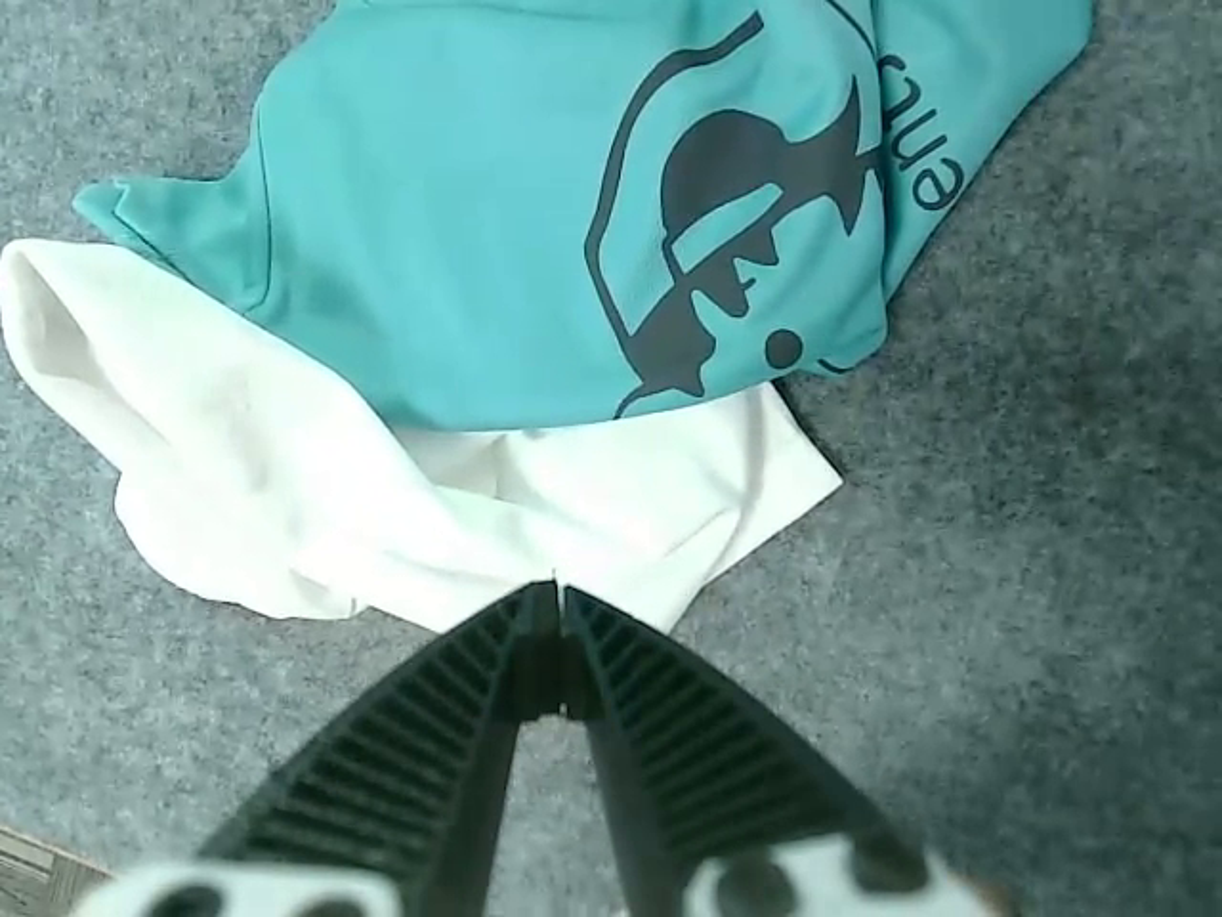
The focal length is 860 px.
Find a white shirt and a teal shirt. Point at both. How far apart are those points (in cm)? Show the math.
White shirt: pixel (285, 514), depth ~ 20.6 cm
Teal shirt: pixel (573, 211), depth ~ 21.3 cm
Offset across the image ~ 10.1 cm
Depth offset = 21.3 - 20.6 = 0.7 cm
Straight-line distance = sqrt(offset across the image**2 + depth offset**2) = sqrt(10.1**2 + 0.7**2) = 10.1 cm
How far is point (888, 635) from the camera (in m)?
0.241
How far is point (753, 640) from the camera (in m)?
0.246
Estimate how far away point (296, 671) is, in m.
0.269
